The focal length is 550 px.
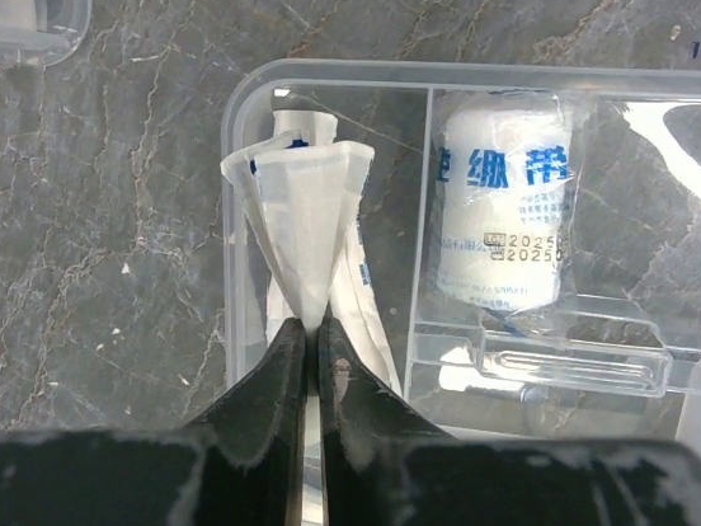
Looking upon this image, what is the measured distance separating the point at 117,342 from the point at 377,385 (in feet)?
0.483

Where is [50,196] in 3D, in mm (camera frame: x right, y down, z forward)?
(-110, -24, 194)

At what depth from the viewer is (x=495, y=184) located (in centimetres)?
14.2

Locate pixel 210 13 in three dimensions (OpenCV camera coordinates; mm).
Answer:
(-44, -78, 169)

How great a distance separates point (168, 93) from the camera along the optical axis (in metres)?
0.178

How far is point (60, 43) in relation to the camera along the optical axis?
17.1 cm

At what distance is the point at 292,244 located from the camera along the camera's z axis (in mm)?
149

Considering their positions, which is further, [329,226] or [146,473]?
[329,226]

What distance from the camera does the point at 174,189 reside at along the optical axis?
0.614 feet

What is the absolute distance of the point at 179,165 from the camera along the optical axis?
184 millimetres

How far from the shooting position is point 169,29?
172 mm

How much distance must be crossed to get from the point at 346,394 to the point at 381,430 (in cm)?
1.6

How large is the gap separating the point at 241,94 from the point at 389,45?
0.049m

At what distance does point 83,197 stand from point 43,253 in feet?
0.097

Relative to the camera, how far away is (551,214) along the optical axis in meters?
0.144

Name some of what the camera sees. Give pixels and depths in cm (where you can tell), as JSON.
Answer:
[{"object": "crinkled white sachet", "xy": [313, 226], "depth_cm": 14.8}, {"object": "clear divided tray", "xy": [535, 75]}]

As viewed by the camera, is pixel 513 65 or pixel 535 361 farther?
pixel 535 361

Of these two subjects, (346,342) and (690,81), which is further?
(690,81)
